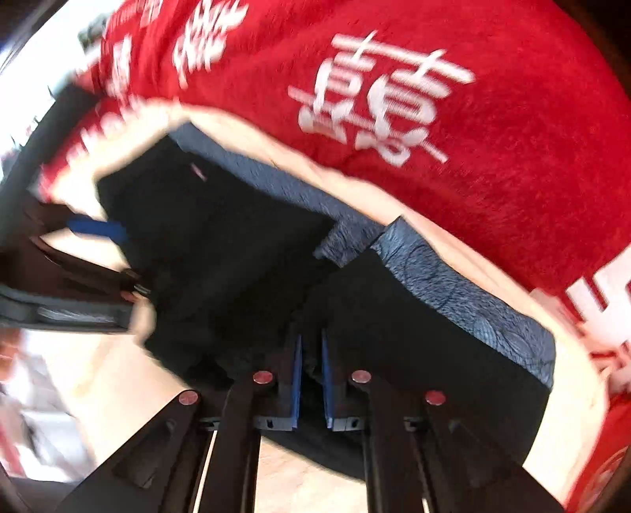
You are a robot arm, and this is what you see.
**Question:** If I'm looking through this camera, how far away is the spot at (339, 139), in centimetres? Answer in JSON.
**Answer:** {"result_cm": 22.3}

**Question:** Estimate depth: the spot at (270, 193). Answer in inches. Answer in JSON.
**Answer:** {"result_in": 9.2}

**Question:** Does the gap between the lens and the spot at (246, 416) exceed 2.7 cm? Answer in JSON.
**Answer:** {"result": true}

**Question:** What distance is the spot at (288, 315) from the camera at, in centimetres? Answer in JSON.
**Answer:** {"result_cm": 17.0}

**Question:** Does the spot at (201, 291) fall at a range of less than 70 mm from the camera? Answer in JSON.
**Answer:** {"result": false}

